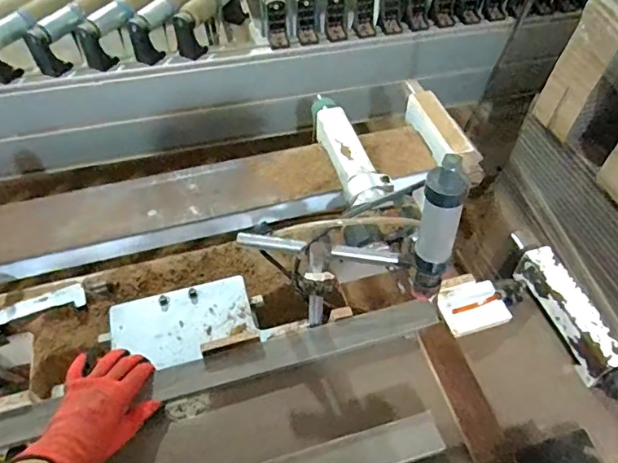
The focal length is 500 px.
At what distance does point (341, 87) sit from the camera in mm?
1486

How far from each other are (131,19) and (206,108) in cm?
31.6

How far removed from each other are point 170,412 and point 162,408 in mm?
12

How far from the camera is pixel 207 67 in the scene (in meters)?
1.31

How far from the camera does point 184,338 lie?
0.81m

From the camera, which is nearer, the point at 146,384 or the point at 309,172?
the point at 146,384

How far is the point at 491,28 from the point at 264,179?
0.89m

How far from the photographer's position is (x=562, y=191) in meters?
1.29

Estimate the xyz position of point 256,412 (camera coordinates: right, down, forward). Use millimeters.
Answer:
(-69, 241, 662)

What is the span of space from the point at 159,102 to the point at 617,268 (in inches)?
48.81

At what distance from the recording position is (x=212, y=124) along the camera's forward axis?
4.815 ft

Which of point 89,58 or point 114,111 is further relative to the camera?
point 114,111

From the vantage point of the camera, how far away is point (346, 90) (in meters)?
1.49

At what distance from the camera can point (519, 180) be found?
1421mm

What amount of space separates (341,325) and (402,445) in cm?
20.2

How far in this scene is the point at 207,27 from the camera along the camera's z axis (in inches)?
50.97

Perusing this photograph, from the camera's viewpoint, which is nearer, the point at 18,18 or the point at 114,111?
the point at 18,18

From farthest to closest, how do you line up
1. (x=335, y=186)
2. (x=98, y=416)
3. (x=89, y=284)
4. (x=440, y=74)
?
(x=440, y=74) → (x=89, y=284) → (x=335, y=186) → (x=98, y=416)

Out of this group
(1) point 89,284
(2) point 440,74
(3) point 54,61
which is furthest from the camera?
(2) point 440,74

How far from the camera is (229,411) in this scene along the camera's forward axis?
670mm

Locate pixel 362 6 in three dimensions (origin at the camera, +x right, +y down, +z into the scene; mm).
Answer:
(143, -597, 1313)

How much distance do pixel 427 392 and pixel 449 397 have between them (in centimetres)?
3.1

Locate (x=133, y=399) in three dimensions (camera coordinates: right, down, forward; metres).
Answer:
(-0.228, 0.219, 0.652)
